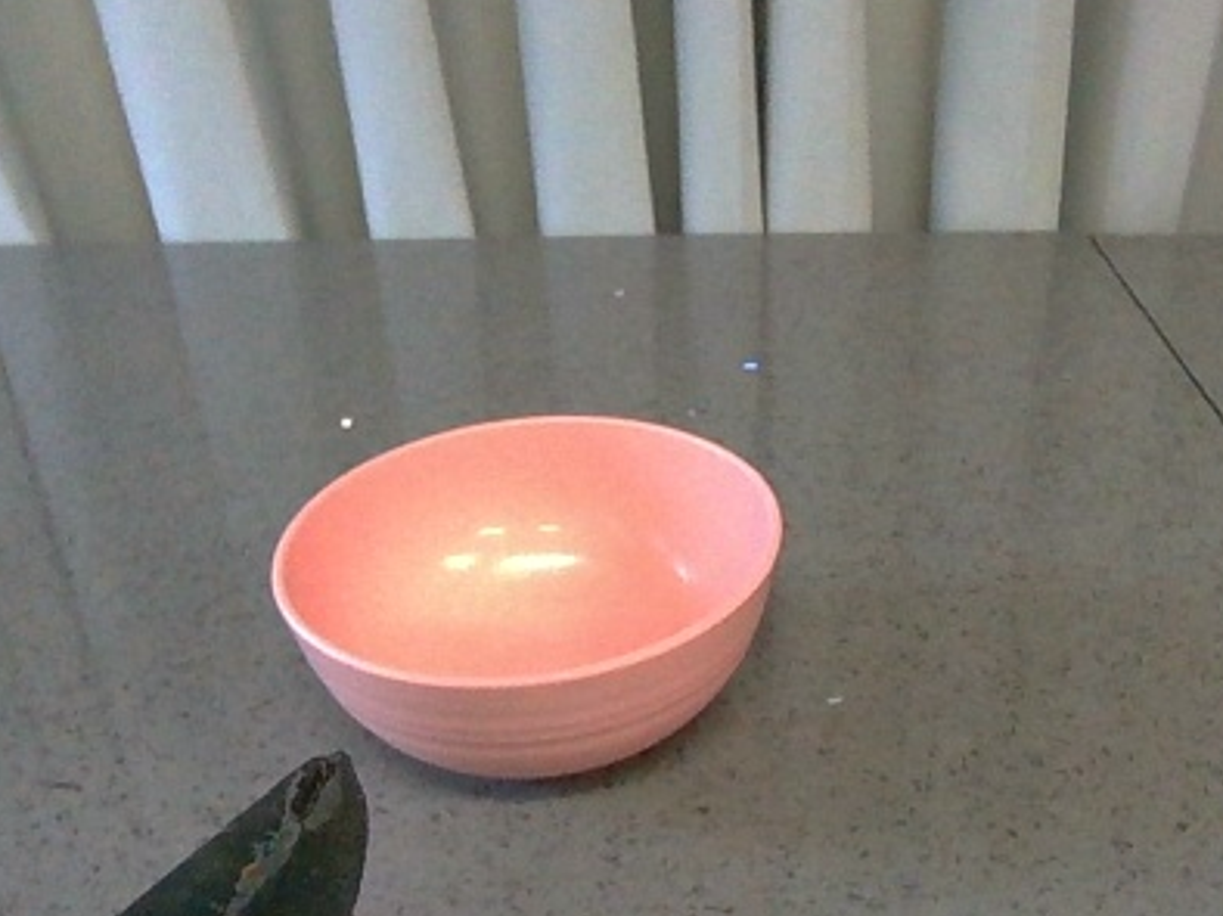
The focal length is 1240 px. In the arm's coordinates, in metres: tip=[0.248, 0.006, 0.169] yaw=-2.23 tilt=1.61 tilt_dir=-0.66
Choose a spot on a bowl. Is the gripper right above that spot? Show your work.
Bowl: pixel (529, 585)
Where the gripper would land: below the picture
Offset right in the picture ≈ -0.075 m
Offset up in the picture ≈ 0.255 m
Picture right, in the arm's axes = (cos(yaw), sin(yaw)) = (cos(-2.23), sin(-2.23)) = (-0.612, -0.790)
Picture up, in the arm's axes = (-sin(yaw), cos(yaw)) = (0.790, -0.612)
Move = offset right × picture right + offset up × picture up = -0.075 × (-0.612, -0.790) + 0.255 × (0.790, -0.612) = (0.247, -0.097) m
New position = tip + move = (0.248, 0.006) + (0.247, -0.097) = (0.495, -0.091) m
Distance to move = √(0.247² + (-0.097)²) = 0.265 m
Lined up (within 0.02 m)? 0.265 ≥ 0.02, so no
